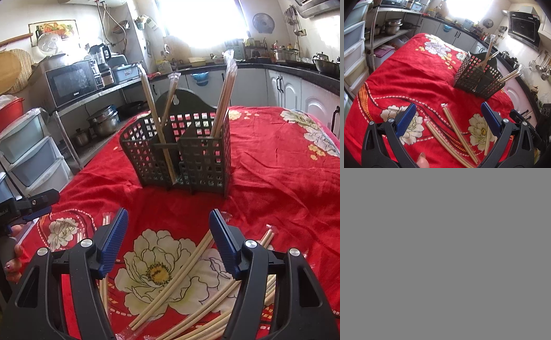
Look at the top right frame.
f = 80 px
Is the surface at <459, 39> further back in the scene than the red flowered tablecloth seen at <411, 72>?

Yes.

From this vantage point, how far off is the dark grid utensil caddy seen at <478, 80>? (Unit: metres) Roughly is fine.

0.26 metres.

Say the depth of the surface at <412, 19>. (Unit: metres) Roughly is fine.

1.10 metres.

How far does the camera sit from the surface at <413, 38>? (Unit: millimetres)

414 millimetres.

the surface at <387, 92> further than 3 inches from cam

Yes.

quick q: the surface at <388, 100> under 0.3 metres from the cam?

Yes.

